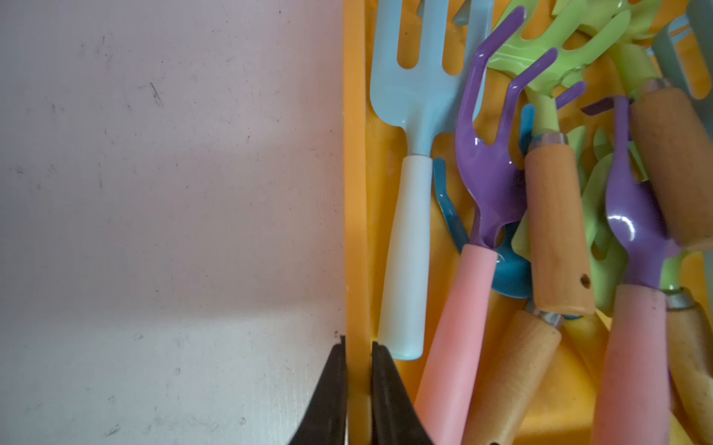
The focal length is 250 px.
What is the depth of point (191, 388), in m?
0.141
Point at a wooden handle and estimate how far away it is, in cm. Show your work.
Pixel: (563, 292)
Endpoints: (545, 146), (565, 314)
Size in pixels = √((565 − 545)² + (314 − 146)²) = 169 px
Physical size ≈ 8.2 cm
Depth = focal length × physical size / size in pixels = 250 × 8.2 / 169 = 12.1 cm
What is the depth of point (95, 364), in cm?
13.9
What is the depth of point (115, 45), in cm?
15.6
